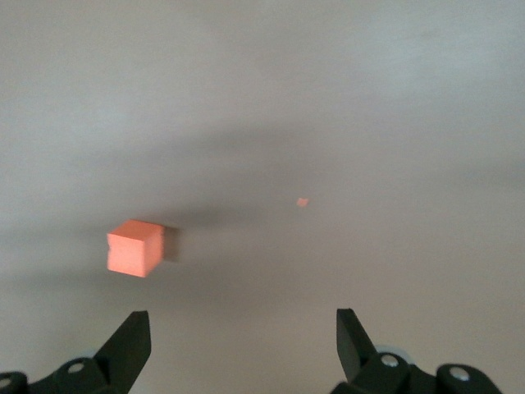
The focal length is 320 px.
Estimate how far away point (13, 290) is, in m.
0.628
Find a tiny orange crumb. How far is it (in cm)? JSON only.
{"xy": [301, 201], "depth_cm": 47.3}
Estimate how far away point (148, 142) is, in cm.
48.6
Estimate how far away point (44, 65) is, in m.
0.476
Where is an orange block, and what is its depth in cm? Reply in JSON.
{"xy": [134, 246], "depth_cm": 46.3}
